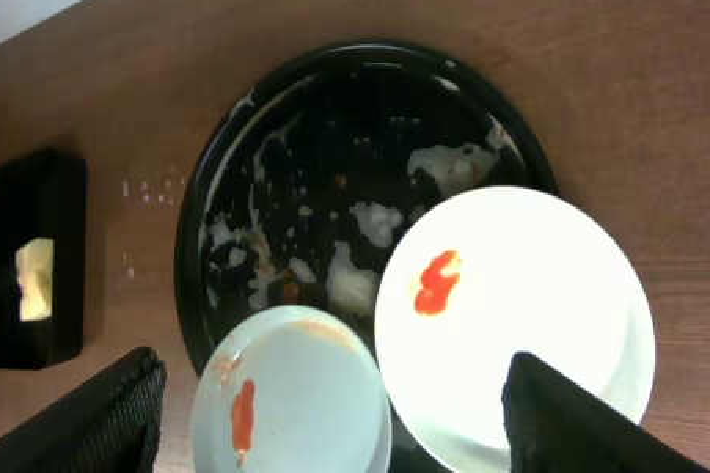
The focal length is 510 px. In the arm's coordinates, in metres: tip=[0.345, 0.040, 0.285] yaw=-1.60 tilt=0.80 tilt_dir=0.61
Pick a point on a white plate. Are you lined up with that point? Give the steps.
White plate: pixel (522, 324)
Spot straight below the gripper: (556, 312)
Error right in the image: about -0.022 m
Error up in the image: about -0.009 m
Image right, in the arm's axes = (cos(yaw), sin(yaw)) = (cos(-1.60), sin(-1.60)) = (-0.029, -1.000)
Image up, in the arm's axes = (-sin(yaw), cos(yaw)) = (1.000, -0.029)
Move = error right * image right + error up * image up = -0.022 * (-0.029, -1.000) + (-0.009) * (1.000, -0.029) = (-0.008, 0.022) m
Target = tip + move = (0.345, 0.040) + (-0.008, 0.022) = (0.337, 0.062) m
Length of the move = sqrt((-0.008)^2 + 0.022^2) = 0.023 m
Lined up (within 0.02 m)? 0.023 >= 0.02, so no
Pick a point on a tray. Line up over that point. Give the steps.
Tray: pixel (201, 222)
Spot straight below the gripper: (556, 312)
Error right in the image: about -0.333 m
Error up in the image: about 0.079 m
Image right, in the arm's axes = (cos(yaw), sin(yaw)) = (cos(-1.60), sin(-1.60)) = (-0.029, -1.000)
Image up, in the arm's axes = (-sin(yaw), cos(yaw)) = (1.000, -0.029)
Move = error right * image right + error up * image up = -0.333 * (-0.029, -1.000) + 0.079 * (1.000, -0.029) = (0.089, 0.331) m
Target = tip + move = (0.345, 0.040) + (0.089, 0.331) = (0.434, 0.371) m
Length of the move = sqrt(0.089^2 + 0.331^2) = 0.343 m
Lined up to begin with (within 0.02 m)? 0.343 >= 0.02, so no
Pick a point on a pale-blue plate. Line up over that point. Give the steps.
Pale-blue plate: pixel (296, 403)
Spot straight below the gripper: (556, 312)
Error right in the image: about -0.208 m
Error up in the image: about -0.081 m
Image right, in the arm's axes = (cos(yaw), sin(yaw)) = (cos(-1.60), sin(-1.60)) = (-0.029, -1.000)
Image up, in the arm's axes = (-sin(yaw), cos(yaw)) = (1.000, -0.029)
Move = error right * image right + error up * image up = -0.208 * (-0.029, -1.000) + (-0.081) * (1.000, -0.029) = (-0.075, 0.210) m
Target = tip + move = (0.345, 0.040) + (-0.075, 0.210) = (0.270, 0.250) m
Length of the move = sqrt((-0.075)^2 + 0.210^2) = 0.223 m
Lined up to begin with (within 0.02 m)? 0.223 >= 0.02, so no
